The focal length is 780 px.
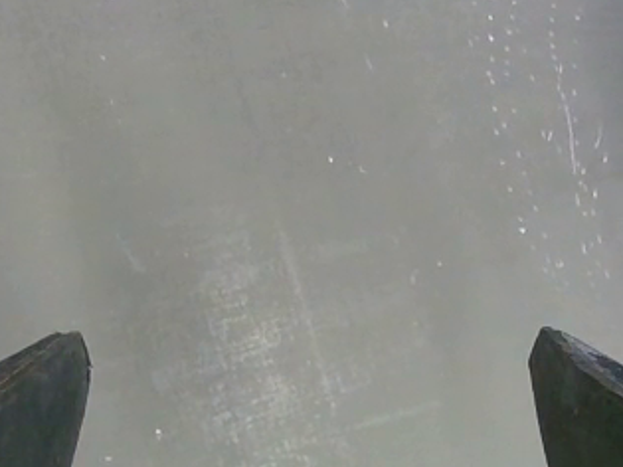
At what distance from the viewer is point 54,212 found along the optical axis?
30.0 cm

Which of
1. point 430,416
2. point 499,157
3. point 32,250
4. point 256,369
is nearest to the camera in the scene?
point 32,250

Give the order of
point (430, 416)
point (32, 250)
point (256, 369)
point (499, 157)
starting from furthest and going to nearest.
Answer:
1. point (499, 157)
2. point (430, 416)
3. point (256, 369)
4. point (32, 250)

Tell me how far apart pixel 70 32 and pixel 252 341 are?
0.147 meters

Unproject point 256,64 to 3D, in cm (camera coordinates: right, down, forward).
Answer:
(-2.5, -7.5, 34.8)

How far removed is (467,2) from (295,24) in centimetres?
10.3

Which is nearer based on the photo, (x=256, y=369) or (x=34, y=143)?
(x=34, y=143)

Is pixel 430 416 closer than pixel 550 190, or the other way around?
pixel 430 416

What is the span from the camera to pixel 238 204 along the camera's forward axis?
33.3 centimetres

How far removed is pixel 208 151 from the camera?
1.087 ft

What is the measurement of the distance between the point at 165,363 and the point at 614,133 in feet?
0.927

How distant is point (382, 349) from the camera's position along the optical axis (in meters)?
0.351

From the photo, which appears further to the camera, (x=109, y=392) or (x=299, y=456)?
(x=299, y=456)

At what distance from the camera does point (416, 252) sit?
0.367m

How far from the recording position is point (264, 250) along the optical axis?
0.335 m

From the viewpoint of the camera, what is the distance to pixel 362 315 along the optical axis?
0.350 metres

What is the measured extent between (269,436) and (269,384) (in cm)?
2.1

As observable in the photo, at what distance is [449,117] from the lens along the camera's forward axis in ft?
1.275

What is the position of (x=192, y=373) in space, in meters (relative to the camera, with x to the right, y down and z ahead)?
(-0.048, 0.057, 0.313)

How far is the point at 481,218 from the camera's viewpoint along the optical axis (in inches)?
15.21

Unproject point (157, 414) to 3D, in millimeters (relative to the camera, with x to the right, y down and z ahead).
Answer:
(-61, 72, 304)

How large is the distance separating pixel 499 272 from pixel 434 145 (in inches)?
2.79

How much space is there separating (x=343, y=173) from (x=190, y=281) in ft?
0.292
